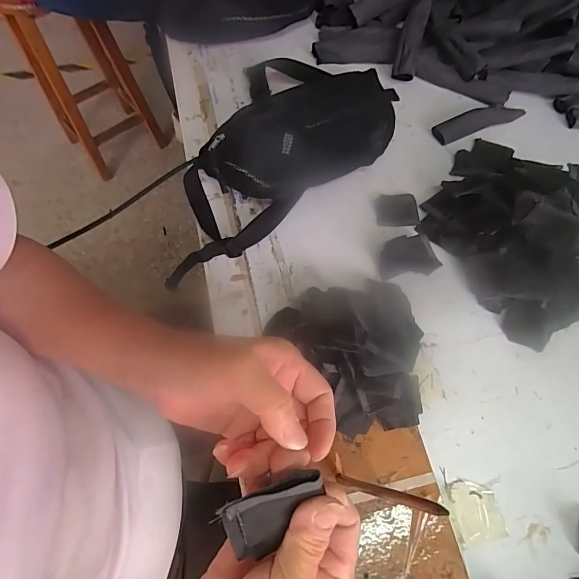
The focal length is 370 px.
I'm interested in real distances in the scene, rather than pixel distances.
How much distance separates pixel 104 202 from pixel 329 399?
4.869 ft

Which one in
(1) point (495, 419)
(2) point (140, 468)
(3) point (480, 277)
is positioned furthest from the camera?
(3) point (480, 277)

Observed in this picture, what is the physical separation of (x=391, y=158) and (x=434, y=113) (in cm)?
11.2

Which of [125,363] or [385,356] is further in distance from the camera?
[385,356]

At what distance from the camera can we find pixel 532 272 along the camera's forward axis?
39.1 centimetres

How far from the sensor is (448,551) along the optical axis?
0.331m

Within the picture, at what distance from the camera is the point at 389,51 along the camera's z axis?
602 mm

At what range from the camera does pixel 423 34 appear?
57.9 centimetres

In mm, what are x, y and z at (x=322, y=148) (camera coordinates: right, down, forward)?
(42, -176, 462)

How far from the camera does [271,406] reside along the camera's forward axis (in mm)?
187

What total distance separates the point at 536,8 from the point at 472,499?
67.8 cm

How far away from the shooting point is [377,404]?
0.362m

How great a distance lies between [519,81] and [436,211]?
0.963 feet

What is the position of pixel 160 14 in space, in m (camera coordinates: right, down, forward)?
(-0.225, -0.478, 0.641)

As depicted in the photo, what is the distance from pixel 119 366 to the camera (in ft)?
0.736

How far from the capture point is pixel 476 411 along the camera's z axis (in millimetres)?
390

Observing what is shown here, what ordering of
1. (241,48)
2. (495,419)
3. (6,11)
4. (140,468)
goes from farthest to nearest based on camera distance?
(6,11) > (241,48) > (495,419) > (140,468)

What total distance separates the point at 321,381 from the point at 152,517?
0.234 metres

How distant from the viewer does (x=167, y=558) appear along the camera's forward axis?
1.141ft

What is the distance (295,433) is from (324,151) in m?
0.368

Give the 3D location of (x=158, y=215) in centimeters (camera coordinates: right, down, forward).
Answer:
(-49.5, -28.0, 139.5)

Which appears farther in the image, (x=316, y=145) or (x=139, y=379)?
(x=316, y=145)

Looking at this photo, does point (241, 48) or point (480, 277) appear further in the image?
point (241, 48)
